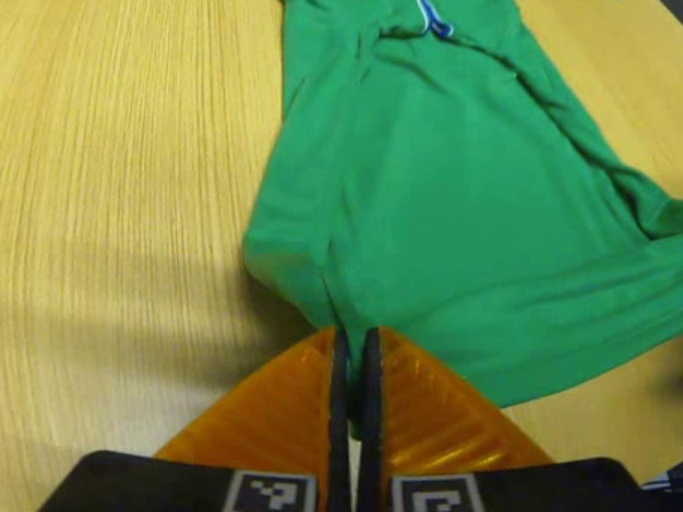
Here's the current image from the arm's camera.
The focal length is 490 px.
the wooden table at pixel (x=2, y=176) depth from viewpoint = 18.6 cm
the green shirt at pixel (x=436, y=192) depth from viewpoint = 24.6 cm
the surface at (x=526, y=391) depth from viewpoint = 21.2 cm
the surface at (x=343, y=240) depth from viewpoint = 21.9 cm
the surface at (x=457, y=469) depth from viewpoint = 8.3 cm
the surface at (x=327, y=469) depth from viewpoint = 8.4 cm
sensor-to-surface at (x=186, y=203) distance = 21.3 cm
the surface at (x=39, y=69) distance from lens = 20.9 cm
